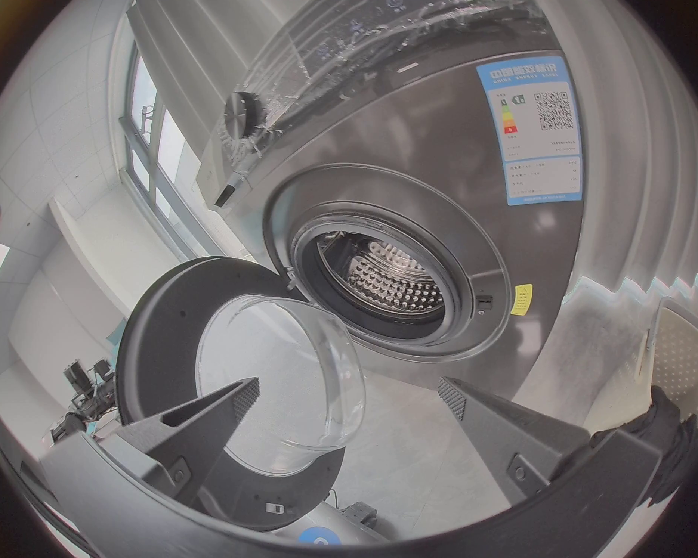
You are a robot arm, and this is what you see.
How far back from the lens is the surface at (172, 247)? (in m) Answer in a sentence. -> The z-distance from the camera to the surface at (172, 247) is 2.870 meters.
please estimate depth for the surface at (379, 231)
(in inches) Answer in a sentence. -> The surface at (379, 231) is at a depth of 8.7 inches.
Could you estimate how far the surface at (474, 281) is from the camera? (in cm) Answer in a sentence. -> From the viewpoint of this photo, the surface at (474, 281) is 20.0 centimeters away.
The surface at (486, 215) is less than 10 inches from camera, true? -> Yes
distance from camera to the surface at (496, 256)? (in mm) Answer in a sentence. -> Along the camera's viewing axis, the surface at (496, 256) is 166 millimeters out.
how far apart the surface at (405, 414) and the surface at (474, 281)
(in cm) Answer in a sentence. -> Measured point to point, the surface at (405, 414) and the surface at (474, 281) are 56.2 centimeters apart.
